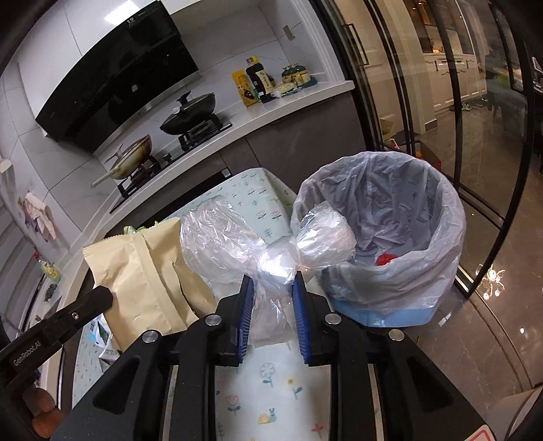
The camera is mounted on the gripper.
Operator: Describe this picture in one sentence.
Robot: A black gripper holds a crumpled clear plastic bag over a patterned table in a kitchen, with a plastic-lined bin beyond it and pans on a stove to the left.
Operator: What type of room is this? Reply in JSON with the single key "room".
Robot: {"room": "kitchen"}
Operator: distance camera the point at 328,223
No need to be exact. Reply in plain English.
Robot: 14 cm or so.
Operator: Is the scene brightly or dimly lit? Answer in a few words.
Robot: Brightly lit
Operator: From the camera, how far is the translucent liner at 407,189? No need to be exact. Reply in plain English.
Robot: I'd say 33 cm.
